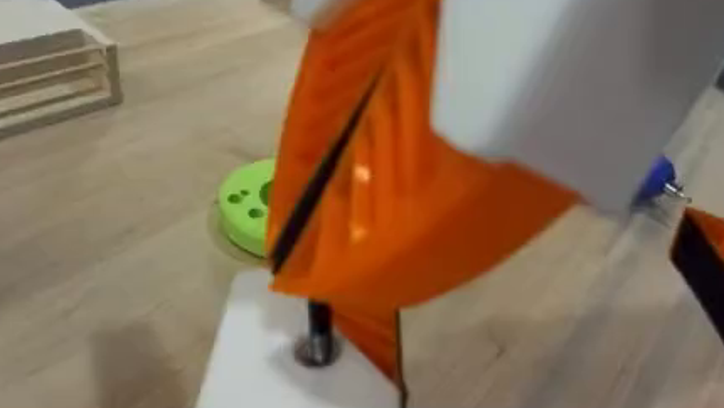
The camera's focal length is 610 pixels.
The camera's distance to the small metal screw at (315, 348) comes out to 12.8 centimeters.
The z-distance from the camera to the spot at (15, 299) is 34.2 centimeters.
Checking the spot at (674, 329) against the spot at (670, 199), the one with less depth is the spot at (674, 329).
